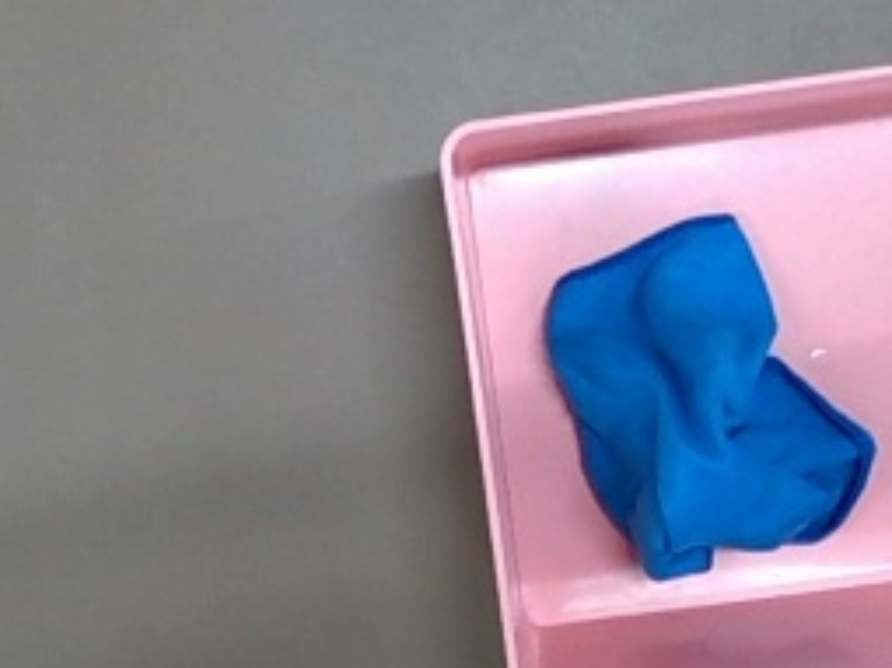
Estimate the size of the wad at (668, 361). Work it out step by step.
Actual size ≈ 14.8 cm
Endpoints: (605, 259), (782, 544)
Apparent size = √((782 − 605)² + (544 − 259)²) = 335 px
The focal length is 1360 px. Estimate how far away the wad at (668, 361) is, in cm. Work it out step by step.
Distance from the camera = focal length × actual size / apparent size = 1360 × 14.8 / 335 = 60.1 cm
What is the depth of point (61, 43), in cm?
59.5
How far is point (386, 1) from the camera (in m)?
0.588
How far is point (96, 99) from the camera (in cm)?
59.9
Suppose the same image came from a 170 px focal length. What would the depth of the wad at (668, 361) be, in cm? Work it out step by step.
Distance from the camera = focal length × actual size / apparent size = 170 × 14.8 / 335 = 7.5 cm
